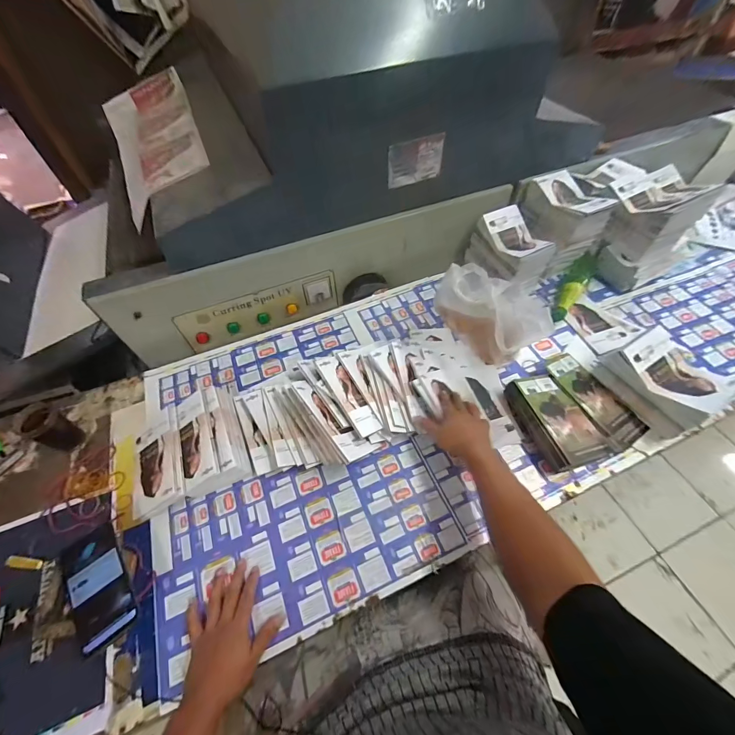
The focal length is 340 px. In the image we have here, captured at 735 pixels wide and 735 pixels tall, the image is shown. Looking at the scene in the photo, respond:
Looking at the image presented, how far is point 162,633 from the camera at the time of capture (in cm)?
49.0

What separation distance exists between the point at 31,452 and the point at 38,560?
0.738 feet

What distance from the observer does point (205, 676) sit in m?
0.427

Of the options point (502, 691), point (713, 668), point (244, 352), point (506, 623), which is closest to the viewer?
point (502, 691)

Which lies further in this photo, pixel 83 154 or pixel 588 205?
pixel 83 154

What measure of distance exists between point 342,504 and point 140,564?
0.335 meters

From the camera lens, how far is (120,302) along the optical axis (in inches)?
26.91

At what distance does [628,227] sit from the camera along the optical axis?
79.8 cm

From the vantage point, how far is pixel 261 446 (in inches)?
24.92

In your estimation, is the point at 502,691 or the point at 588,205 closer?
the point at 502,691

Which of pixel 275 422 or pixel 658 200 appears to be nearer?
pixel 275 422

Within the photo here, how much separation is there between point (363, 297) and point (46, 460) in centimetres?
75.4

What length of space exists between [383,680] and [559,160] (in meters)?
1.263

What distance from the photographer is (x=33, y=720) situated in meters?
0.440

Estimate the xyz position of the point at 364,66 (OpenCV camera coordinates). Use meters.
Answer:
(-0.006, -0.621, 0.696)

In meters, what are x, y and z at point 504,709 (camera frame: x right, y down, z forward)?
(0.158, 0.394, 0.388)

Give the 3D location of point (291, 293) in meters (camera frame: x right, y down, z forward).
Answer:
(-0.188, -0.184, 0.836)

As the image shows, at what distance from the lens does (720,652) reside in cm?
97.9

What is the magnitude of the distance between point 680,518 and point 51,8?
2.734 m

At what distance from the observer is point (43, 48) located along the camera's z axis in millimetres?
1153

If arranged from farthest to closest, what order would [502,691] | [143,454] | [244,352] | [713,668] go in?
[713,668] → [244,352] → [143,454] → [502,691]

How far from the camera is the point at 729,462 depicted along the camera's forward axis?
129.4 cm

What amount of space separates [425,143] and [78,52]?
1.430m
